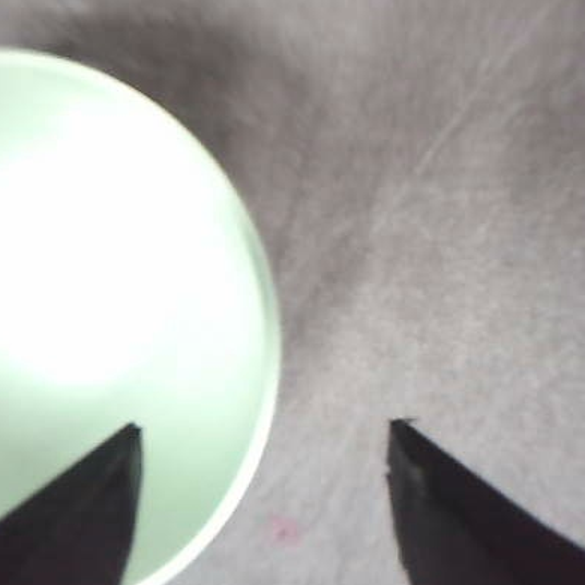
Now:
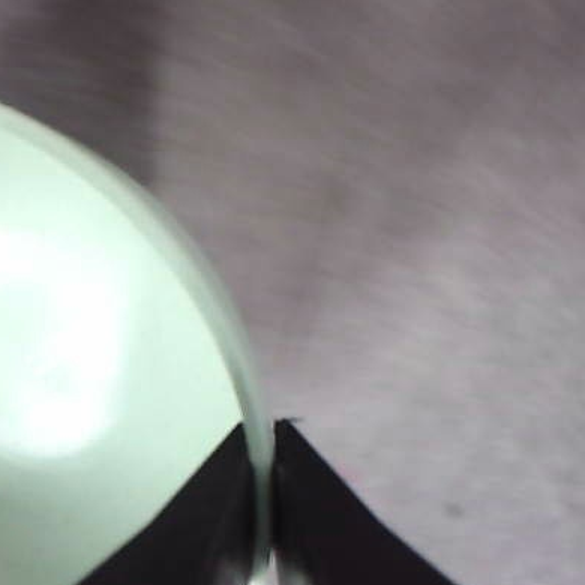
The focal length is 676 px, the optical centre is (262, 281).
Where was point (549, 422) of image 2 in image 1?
[491, 460]
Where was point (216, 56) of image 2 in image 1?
hidden
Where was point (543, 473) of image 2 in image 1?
hidden
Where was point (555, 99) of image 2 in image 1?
[463, 146]
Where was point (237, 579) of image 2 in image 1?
on the gripper
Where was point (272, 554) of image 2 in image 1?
on the gripper
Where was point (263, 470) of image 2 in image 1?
on the gripper
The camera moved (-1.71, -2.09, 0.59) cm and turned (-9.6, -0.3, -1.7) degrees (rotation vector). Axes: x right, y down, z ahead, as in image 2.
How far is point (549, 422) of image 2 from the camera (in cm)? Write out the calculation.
In image 1: (491, 460)
Lens distortion: small
With the camera's turn undone = (491, 460) rotated by (9.6, 0.3, 1.7) degrees = (484, 350)
Disparity in y = 350 − 422 = -72 px
Pixels from centre = 350 − 281 = 69 px
Depth = (focal length × move down − pixels from centre × move ahead) ÷ disparity = (676 × (-2.09) − 69 × 0.59) ÷ (-72) = (-1412.84 − 40.71) ÷ (-72) = -1453.55 ÷ (-72) = 20.2 cm
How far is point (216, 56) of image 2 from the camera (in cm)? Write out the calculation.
In image 1: hidden, so can't triangulate
Depth by eye ≈ 18.6 cm
